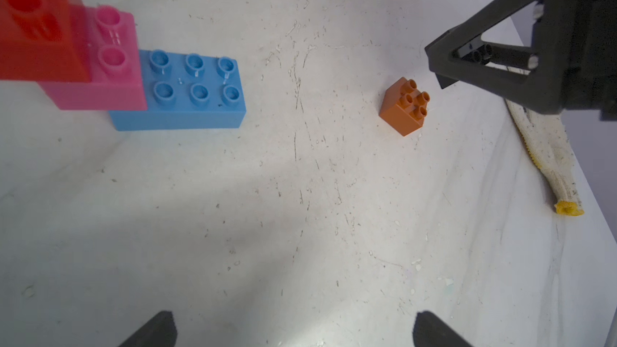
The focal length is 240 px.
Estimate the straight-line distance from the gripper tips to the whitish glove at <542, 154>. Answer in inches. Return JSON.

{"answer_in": 16}

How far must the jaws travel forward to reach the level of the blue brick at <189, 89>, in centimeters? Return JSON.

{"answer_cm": 7}

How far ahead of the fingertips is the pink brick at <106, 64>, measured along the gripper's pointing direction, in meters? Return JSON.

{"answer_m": 0.03}

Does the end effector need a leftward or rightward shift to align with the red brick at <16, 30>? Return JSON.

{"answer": "left"}

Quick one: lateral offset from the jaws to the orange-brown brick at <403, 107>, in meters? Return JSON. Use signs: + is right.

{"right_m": 0.09}

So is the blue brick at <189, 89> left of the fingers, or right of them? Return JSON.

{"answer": "left"}

